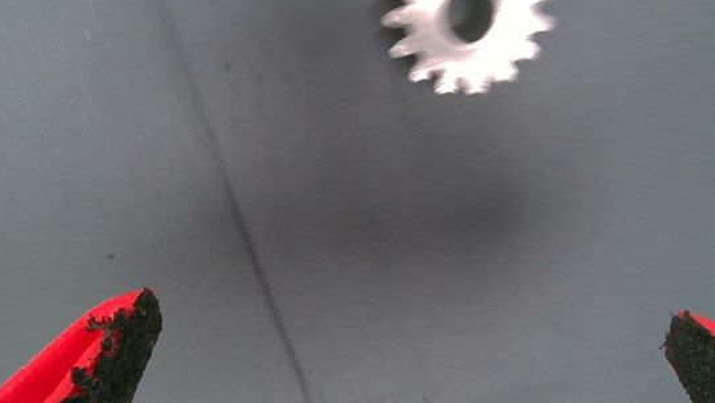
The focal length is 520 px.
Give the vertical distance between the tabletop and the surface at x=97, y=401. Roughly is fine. approx. 96 mm
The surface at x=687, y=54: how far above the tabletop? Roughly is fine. approx. 0 mm
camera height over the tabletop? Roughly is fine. approx. 155 mm
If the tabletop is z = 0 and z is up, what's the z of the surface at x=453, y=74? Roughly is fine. approx. 25 mm
